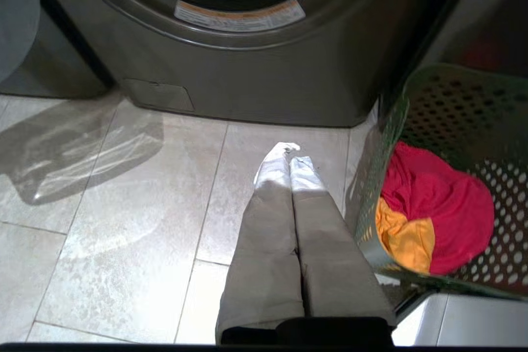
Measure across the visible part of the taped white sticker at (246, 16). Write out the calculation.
True size ≈ 24.3 cm
Edge pixels: (174, 16), (305, 16)
Size in the image = 305 - 174 = 131 px
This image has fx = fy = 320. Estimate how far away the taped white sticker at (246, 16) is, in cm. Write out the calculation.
Distance from the camera = focal length × true size / size in the image = 320 × 24.3 / 131 = 59.4 cm
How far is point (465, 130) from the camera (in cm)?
68.5
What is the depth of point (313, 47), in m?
0.593
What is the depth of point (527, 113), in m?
0.580
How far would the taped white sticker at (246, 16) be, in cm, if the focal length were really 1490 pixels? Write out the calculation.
Distance from the camera = focal length × true size / size in the image = 1490 × 24.3 / 131 = 276.4 cm
